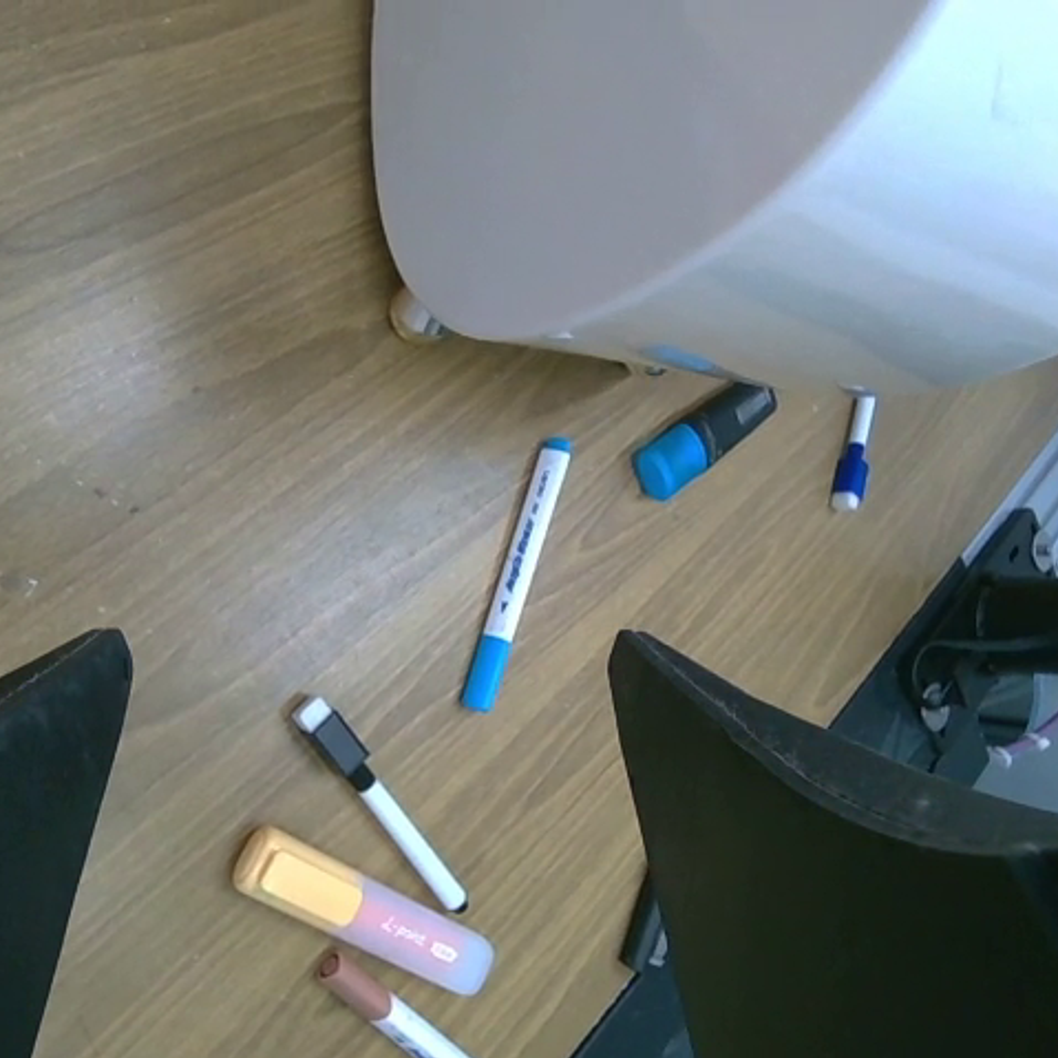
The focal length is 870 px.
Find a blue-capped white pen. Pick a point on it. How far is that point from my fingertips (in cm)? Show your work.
Where the fingertips would meet: at (366, 649), depth ~ 14.9 cm
Blue-capped white pen: at (489, 668), depth ~ 35.2 cm
Forward = object depth - fingertip depth = 35.2 - 14.9 = 20.3 cm
Right of the fingertips ~ 4.1 cm
Down from the fingertips ~ 3.3 cm
Distance = sqrt(forward**2 + right**2 + down**2) = sqrt(20.3**2 + 4.1**2 + 3.3**2) = 21.0 cm
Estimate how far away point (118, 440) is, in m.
0.287
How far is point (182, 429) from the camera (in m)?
0.299
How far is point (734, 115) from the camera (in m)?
0.189
